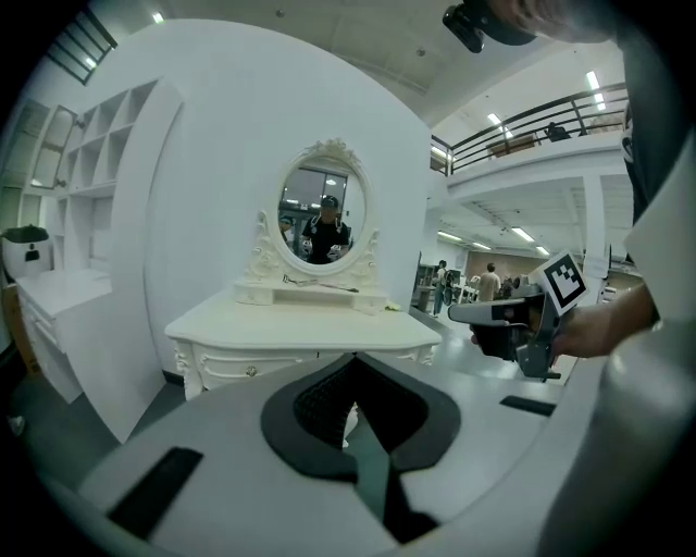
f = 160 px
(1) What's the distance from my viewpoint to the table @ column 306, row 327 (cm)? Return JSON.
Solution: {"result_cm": 54.4}
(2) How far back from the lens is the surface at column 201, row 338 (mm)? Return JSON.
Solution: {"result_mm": 352}
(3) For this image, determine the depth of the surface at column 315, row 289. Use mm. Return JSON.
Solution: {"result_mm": 743}
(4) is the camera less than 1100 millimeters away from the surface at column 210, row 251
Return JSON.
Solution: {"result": true}
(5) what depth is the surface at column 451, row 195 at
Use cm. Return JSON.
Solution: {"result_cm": 267.0}
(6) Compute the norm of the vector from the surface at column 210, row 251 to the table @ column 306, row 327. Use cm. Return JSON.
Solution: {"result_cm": 61.6}
